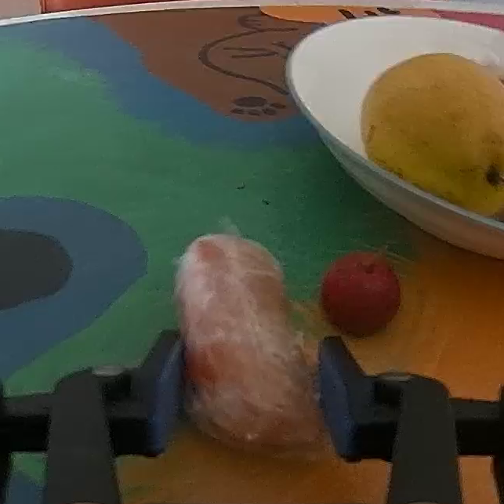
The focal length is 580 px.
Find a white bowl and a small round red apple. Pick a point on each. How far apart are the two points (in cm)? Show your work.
White bowl: pixel (332, 68), depth ≈ 27.0 cm
Small round red apple: pixel (359, 284), depth ≈ 17.6 cm
Difference across the image ≈ 9.0 cm
Depth difference = 27.0 - 17.6 = 9.4 cm
Total distance = √(difference across the image² + depth difference²) = √(9.0² + 9.4²) = 13.0 cm
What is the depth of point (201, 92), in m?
0.311
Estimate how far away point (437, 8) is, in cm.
48.1
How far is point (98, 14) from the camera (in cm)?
40.9
